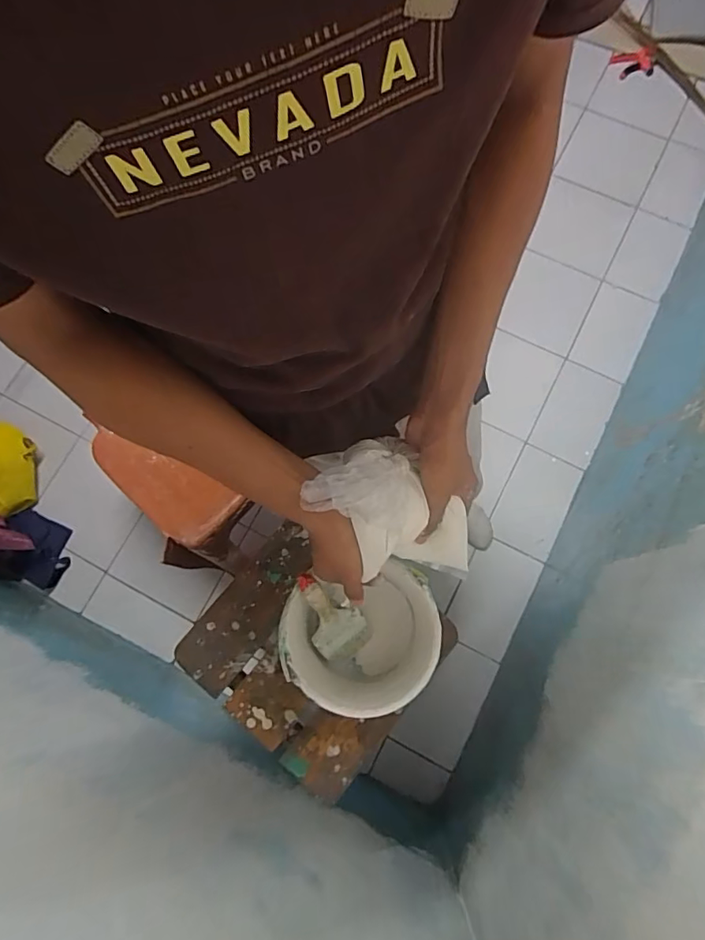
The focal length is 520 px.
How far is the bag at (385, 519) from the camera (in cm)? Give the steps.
Edge pixels: (303, 507), (465, 507)
Actual size parallel to the image plane ≈ 16.0 cm
Size in the image = 465 - 303 = 162 px
Depth = focal length · actual size / size in the image = 520 · 16.0 / 162 = 51.4 cm
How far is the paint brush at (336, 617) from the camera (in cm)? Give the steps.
Edge pixels: (307, 573), (329, 661)
Actual size parallel to the image plane ≈ 11.3 cm
Size in the image = √((329 - 307)² + (661 - 573)²) = 91 px
Depth = focal length · actual size / size in the image = 520 · 11.3 / 91 = 64.6 cm
